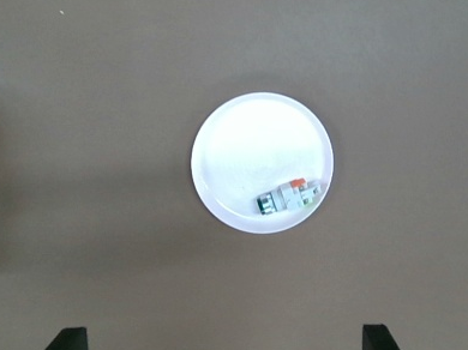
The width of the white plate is 186 millimeters.
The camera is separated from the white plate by 612 millimeters.
